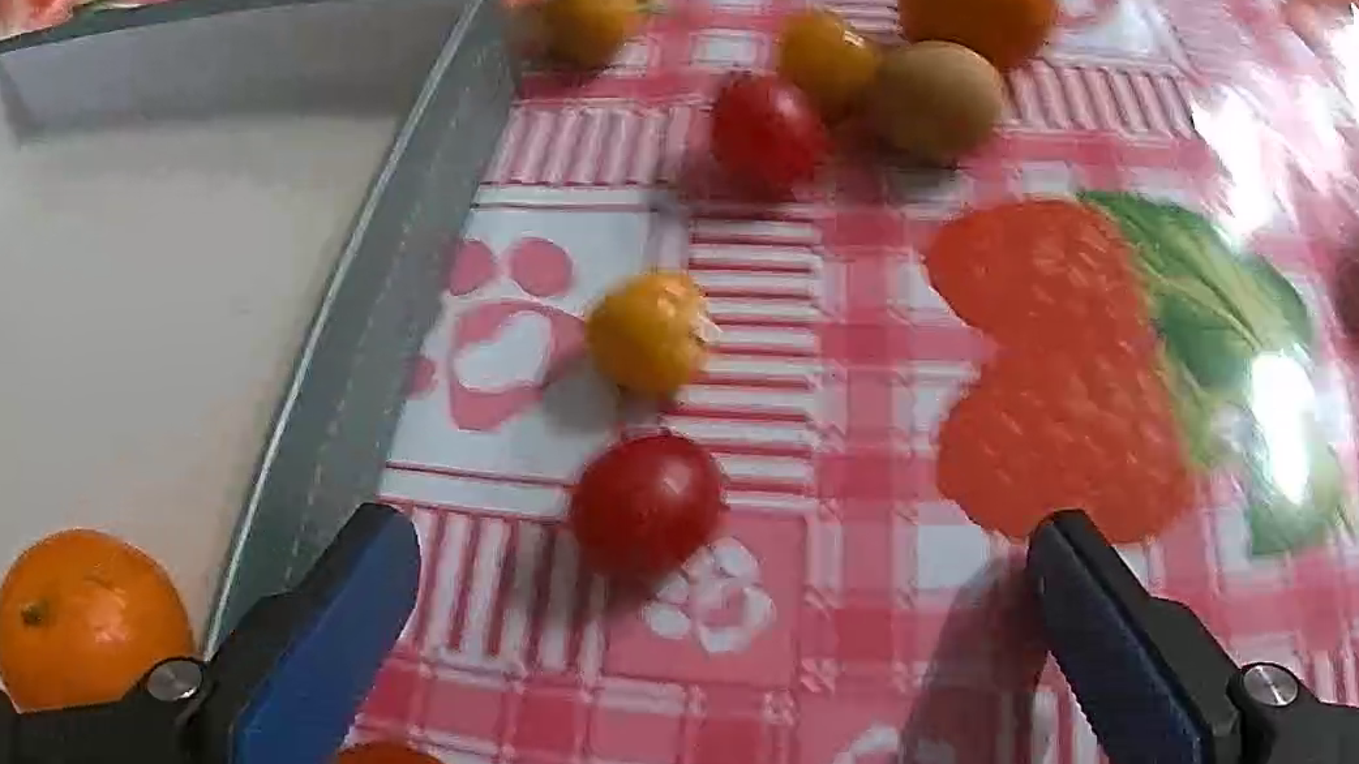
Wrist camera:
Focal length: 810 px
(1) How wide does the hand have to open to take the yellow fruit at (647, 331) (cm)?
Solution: 2.1 centimeters
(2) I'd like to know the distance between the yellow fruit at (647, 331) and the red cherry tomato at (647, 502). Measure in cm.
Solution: 3.0 centimeters
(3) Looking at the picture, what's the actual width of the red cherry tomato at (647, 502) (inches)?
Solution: 0.9 inches
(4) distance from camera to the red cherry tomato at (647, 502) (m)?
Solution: 0.110 meters
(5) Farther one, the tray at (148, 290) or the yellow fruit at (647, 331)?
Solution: The tray
